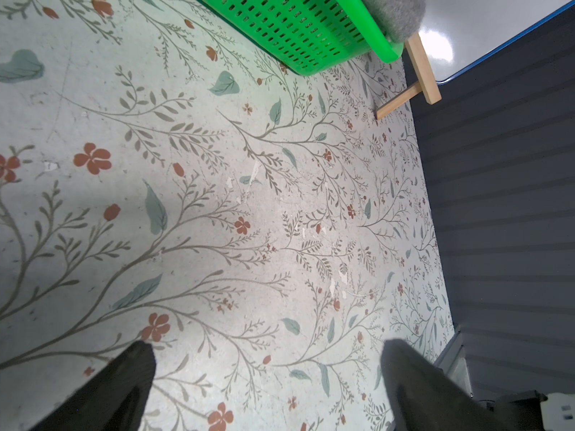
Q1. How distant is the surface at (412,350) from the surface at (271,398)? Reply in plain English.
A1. Straight-line distance, the surface at (271,398) to the surface at (412,350): 14.3cm.

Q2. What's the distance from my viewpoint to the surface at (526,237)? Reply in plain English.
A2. The depth of the surface at (526,237) is 53.7cm.

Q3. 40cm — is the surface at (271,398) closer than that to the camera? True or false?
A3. true

